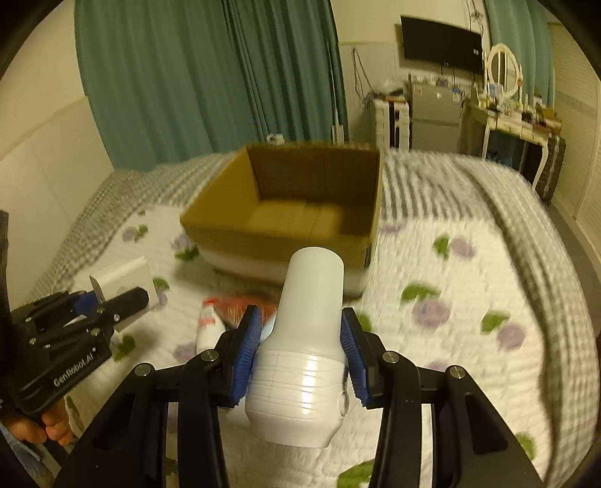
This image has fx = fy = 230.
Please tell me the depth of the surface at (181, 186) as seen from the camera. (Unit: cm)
49.3
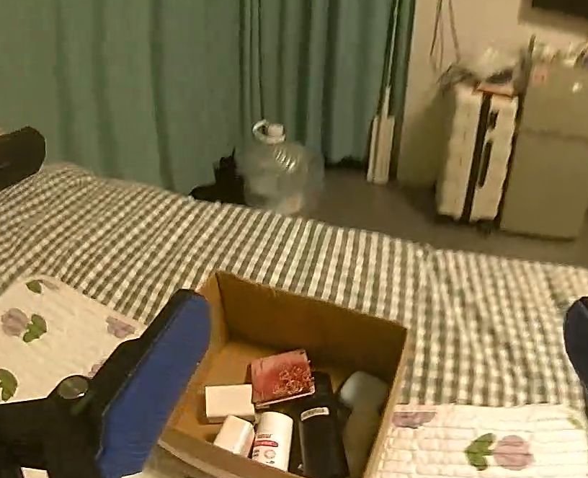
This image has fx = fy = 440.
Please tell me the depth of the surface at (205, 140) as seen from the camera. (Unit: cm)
209.3
